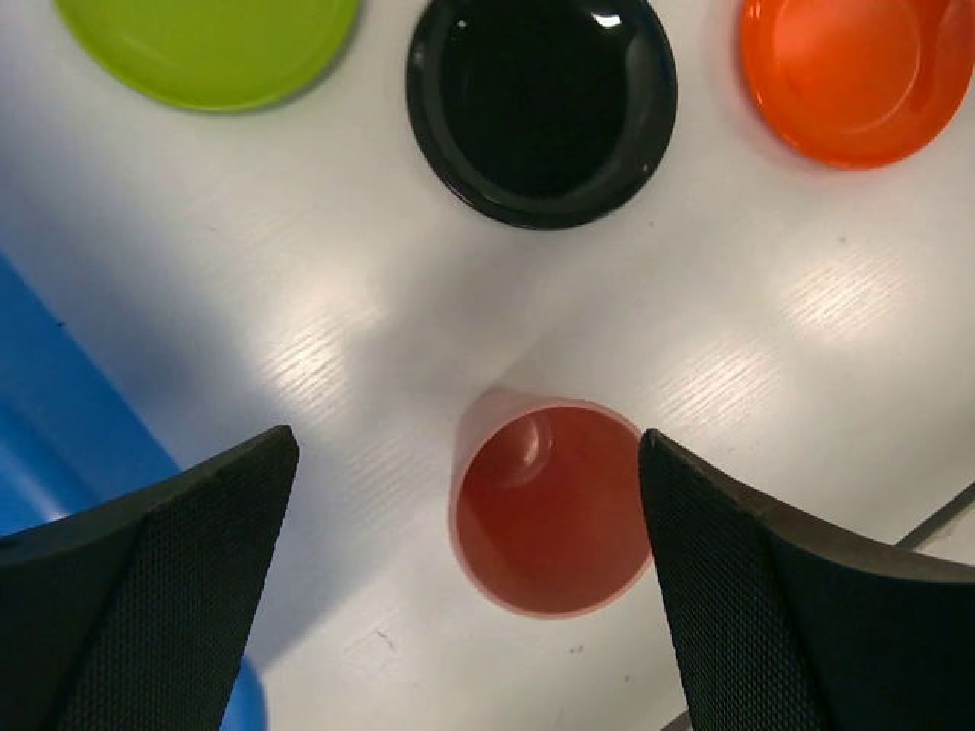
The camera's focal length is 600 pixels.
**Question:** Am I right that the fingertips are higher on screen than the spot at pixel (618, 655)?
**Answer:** Yes.

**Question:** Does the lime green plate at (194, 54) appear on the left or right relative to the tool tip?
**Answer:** Left, I think.

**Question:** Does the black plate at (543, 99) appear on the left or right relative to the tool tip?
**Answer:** Right, I think.

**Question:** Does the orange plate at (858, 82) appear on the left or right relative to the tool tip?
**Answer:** Right, I think.

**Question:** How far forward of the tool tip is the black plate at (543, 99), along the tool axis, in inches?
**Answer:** About 9.7 inches, forward only.

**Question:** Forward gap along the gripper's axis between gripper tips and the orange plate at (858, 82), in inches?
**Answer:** 11.2 inches in the pointing direction.

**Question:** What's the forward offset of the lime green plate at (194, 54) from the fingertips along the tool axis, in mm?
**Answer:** 237 millimetres ahead.

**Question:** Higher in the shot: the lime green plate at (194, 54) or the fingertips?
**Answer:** In the shot, the lime green plate at (194, 54) appears higher than the fingertips.

